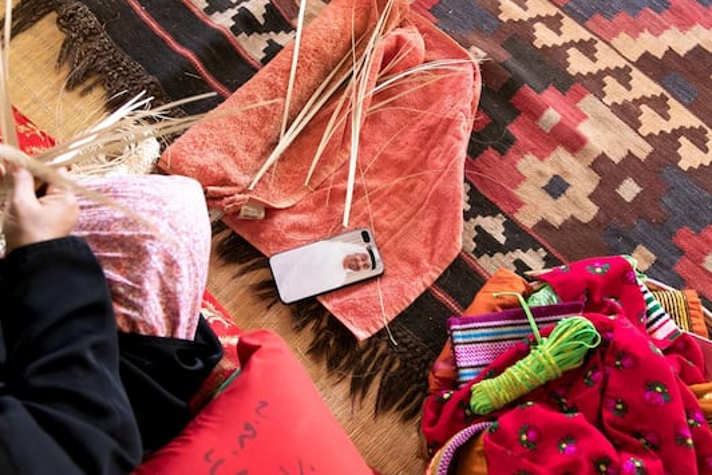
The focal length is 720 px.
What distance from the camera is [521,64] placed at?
1.66m

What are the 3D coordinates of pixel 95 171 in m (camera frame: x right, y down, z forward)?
(-0.49, -0.12, 1.34)

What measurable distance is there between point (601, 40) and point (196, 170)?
3.23 ft

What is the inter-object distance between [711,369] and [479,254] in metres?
0.47

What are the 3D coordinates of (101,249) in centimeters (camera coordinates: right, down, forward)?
(-37, 2, 101)

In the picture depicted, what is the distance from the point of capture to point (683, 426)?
1108 millimetres

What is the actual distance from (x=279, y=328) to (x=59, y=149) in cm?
55

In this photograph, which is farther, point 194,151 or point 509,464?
point 194,151

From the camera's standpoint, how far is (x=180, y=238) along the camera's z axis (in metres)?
1.06

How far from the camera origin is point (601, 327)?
1209 mm

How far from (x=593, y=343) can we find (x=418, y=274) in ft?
1.23

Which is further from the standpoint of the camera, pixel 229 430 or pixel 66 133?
pixel 66 133

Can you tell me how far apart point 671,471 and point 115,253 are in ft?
2.93

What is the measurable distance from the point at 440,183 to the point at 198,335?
24.6 inches

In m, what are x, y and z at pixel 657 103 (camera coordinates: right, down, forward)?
(0.67, -0.30, 1.64)

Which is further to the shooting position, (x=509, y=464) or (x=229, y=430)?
(x=509, y=464)

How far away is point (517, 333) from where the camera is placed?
1.31m

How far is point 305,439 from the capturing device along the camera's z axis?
0.94 m

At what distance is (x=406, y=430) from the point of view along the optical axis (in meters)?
1.35

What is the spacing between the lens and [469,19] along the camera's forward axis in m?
1.71

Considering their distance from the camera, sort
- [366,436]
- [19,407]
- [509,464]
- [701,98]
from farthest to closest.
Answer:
[701,98] → [366,436] → [509,464] → [19,407]

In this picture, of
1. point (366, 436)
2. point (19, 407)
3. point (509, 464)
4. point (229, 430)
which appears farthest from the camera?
point (366, 436)

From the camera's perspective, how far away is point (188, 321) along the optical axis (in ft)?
3.44
